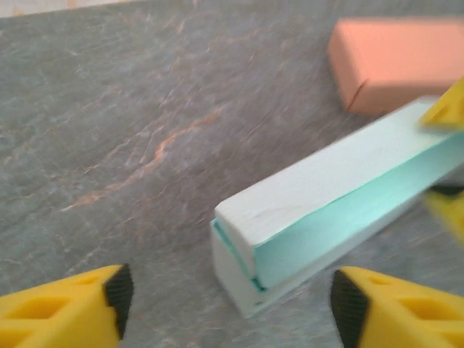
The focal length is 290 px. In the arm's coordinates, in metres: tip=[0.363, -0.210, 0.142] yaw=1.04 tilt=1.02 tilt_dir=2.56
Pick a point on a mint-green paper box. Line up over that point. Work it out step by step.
Mint-green paper box: pixel (326, 181)
Spot straight below the gripper: (221, 320)
Offset right in the image ≈ 0.044 m
Offset up in the image ≈ 0.044 m
Image right, in the arm's axes = (cos(yaw), sin(yaw)) = (cos(1.04), sin(1.04)) = (0.506, 0.862)
Image up, in the arm's axes = (-sin(yaw), cos(yaw)) = (-0.862, 0.506)
Move = offset right * image right + offset up * image up = 0.044 * (0.506, 0.862) + 0.044 * (-0.862, 0.506) = (-0.016, 0.060) m
New position = tip + move = (0.363, -0.210) + (-0.016, 0.060) = (0.347, -0.150) m
Distance to move = sqrt((-0.016)^2 + 0.060^2) = 0.062 m
Lined up before moving (within 0.02 m)? 0.062 >= 0.02, so no
